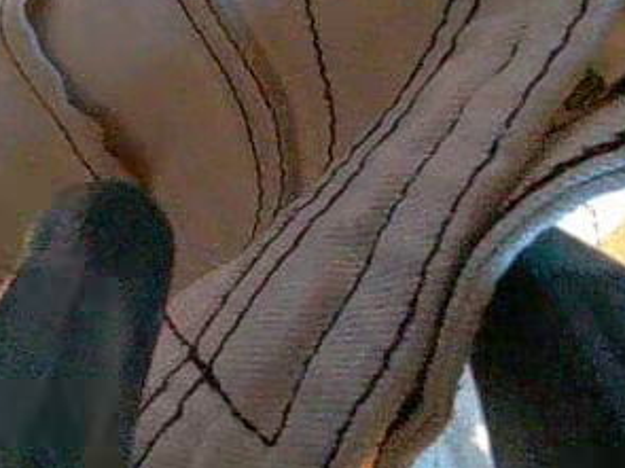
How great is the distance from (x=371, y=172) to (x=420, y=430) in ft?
0.091

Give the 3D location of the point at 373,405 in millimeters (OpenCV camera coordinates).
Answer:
(6, 16, 85)

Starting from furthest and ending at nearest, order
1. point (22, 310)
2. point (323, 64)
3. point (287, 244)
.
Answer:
point (323, 64) > point (287, 244) > point (22, 310)

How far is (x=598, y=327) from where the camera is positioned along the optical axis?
0.076 meters

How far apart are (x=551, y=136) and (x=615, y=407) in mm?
26

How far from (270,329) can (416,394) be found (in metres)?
0.017

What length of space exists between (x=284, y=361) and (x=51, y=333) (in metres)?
0.029

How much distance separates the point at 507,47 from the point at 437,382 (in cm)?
3.8

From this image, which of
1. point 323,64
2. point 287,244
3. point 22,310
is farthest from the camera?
point 323,64

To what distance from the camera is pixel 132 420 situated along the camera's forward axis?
75 mm

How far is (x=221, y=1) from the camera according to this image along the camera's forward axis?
0.146 meters

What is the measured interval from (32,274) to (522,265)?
0.150 feet

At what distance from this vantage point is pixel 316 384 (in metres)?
0.088

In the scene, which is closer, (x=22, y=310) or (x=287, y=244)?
(x=22, y=310)

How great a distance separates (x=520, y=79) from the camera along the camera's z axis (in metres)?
0.090

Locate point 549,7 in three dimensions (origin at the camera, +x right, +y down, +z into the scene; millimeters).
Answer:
(25, -25, 94)

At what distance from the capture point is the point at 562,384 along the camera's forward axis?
76mm

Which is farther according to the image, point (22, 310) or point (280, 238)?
point (280, 238)

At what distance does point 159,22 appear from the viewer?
6.21 inches

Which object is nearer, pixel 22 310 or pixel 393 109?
pixel 22 310

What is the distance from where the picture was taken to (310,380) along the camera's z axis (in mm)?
89

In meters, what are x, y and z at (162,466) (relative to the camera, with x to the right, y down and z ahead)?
(-0.017, 0.026, 0.098)

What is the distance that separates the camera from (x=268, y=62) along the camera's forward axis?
0.487ft
